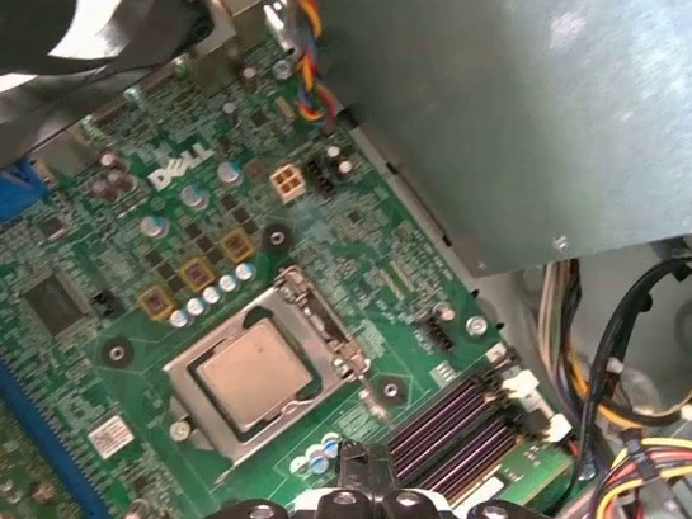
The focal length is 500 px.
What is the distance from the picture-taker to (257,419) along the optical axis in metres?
0.186

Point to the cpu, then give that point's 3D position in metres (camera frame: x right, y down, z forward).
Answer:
(252, 376), at (-0.035, 0.044, 0.188)

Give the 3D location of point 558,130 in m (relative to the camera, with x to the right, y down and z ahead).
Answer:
(0.048, -0.029, 0.114)

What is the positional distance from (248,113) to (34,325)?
117 millimetres

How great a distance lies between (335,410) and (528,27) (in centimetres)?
14.8

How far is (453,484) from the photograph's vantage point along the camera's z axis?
191mm

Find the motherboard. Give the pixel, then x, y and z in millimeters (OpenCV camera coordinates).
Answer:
(84, 324), at (-100, 25, 189)

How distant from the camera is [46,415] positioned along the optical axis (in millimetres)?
184

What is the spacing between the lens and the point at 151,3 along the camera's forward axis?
0.452 ft

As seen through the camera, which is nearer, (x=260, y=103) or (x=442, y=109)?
(x=442, y=109)

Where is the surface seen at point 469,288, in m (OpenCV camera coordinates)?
(0.053, 0.013, 0.218)

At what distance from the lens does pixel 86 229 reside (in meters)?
0.194

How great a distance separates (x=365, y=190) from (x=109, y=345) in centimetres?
11.7

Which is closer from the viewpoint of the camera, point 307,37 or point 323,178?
point 307,37

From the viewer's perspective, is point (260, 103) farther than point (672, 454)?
Yes

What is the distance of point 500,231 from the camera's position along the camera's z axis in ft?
0.563

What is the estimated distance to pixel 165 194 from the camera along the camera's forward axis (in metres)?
0.199

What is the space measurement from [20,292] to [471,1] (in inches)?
7.24

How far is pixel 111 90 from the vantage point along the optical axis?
150 millimetres
